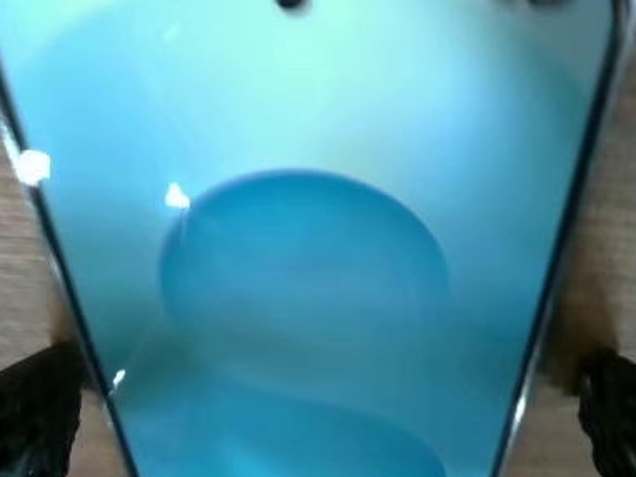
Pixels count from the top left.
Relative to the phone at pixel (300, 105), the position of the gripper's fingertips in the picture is lower.
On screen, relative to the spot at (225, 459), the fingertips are higher.
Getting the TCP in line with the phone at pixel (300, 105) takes 0.4 cm left and 5.2 cm up.
